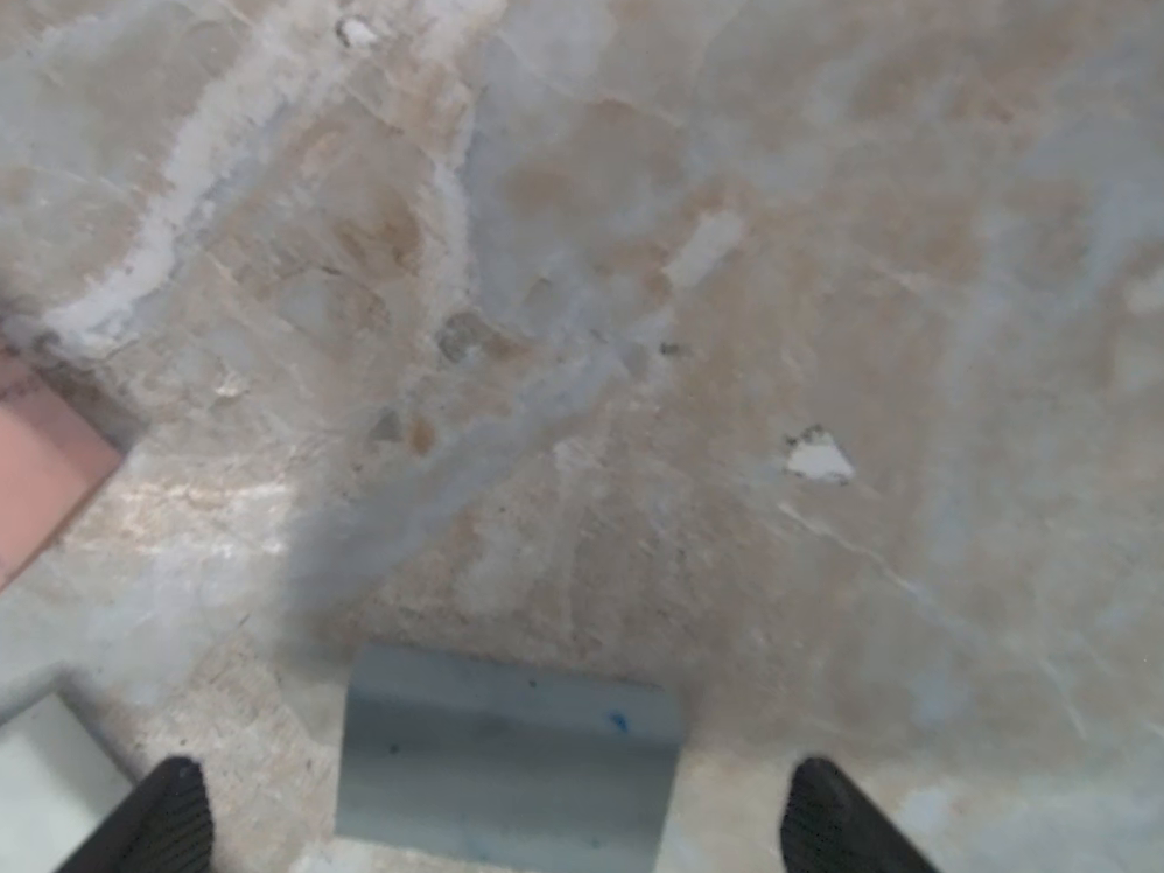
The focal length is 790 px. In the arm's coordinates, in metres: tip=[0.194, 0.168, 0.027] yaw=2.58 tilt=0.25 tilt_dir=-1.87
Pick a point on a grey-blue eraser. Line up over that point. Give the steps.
Grey-blue eraser: pixel (504, 766)
Where the gripper would land: (511, 754)
Error right in the image ≈ 0.000 m
Error up in the image ≈ -0.001 m
Image right, in the arm's axes = (cos(yaw), sin(yaw)) = (cos(2.58), sin(2.58)) = (-0.846, 0.533)
Image up, in the arm's axes = (-sin(yaw), cos(yaw)) = (-0.533, -0.846)
Move = error right × image right + error up × image up = 0.000 × (-0.846, 0.533) + (-0.001) × (-0.533, -0.846) = (0.001, 0.001) m
New position = tip + move = (0.194, 0.168) + (0.001, 0.001) = (0.195, 0.169) m
Length of the move = √(0.001² + 0.001²) = 0.001 m
Lined up already (within 0.02 m)? 0.001 < 0.02, so yes
